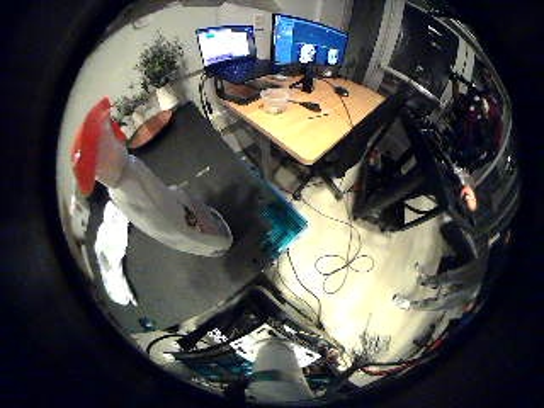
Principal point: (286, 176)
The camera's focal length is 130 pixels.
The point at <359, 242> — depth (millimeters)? 938 millimeters.
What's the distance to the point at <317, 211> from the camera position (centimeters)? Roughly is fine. 110 centimeters.
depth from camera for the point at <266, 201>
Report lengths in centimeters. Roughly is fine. 27 centimeters.
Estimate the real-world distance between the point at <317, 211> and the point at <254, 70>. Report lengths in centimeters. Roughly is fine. 111 centimeters.
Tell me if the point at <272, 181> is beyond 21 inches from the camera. Yes.
